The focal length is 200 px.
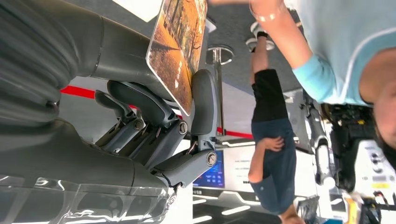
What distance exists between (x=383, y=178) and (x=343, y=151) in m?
0.257

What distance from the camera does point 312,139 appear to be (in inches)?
57.90

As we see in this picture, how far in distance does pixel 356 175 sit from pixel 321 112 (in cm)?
47.4

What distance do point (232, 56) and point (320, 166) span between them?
1.333 metres

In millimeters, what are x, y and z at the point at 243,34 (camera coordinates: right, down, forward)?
(417, -726, 1818)

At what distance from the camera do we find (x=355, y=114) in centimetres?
142.2

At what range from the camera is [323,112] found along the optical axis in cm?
151.6

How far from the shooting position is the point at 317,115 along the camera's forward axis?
4.812 feet

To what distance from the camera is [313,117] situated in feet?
4.826

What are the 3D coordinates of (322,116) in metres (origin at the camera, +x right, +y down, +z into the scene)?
(0.946, 0.010, 1.513)

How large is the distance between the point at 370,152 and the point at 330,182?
32.6cm

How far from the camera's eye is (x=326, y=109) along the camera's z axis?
1516 mm

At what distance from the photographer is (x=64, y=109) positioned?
3327 mm

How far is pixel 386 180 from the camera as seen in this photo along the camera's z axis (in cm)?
127.0

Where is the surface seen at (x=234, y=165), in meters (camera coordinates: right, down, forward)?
(1.350, 1.827, 7.229)

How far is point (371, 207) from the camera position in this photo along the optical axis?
130.4cm
